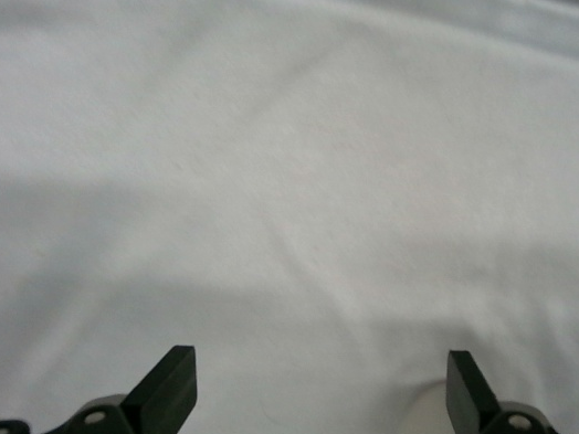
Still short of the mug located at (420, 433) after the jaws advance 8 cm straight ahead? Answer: Yes.
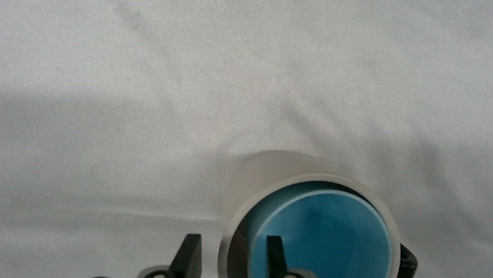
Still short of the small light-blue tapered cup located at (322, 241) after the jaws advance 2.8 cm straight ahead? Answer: Yes.
